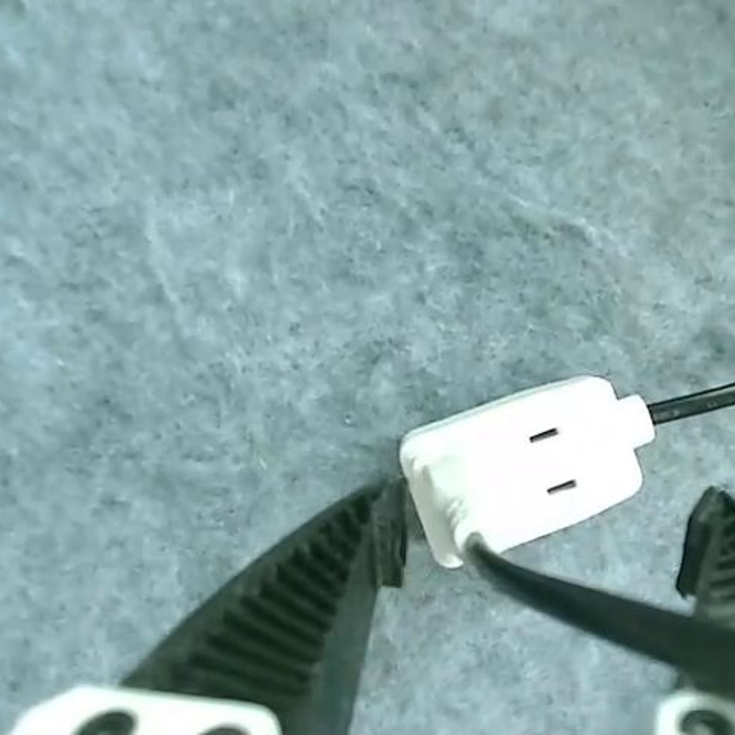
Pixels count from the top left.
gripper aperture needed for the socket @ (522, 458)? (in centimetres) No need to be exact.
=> 3 cm
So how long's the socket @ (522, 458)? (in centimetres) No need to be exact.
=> 6 cm
